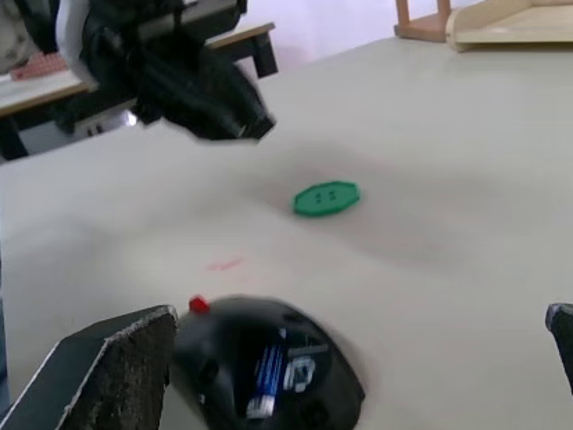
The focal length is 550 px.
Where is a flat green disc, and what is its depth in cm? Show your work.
Position in the image: (323, 200)
Endpoints: (291, 204), (359, 193)
Size in the image = sqrt((359 - 291)**2 + (204 - 193)**2) = 69 px
True size ~ 4.8 cm
Distance from the camera = focal length * true size / size in the image = 550 * 4.8 / 69 = 38.3 cm
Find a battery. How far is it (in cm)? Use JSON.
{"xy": [269, 371], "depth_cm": 20.5}
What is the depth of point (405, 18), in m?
0.851
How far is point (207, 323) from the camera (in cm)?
23.2
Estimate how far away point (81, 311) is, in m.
0.326
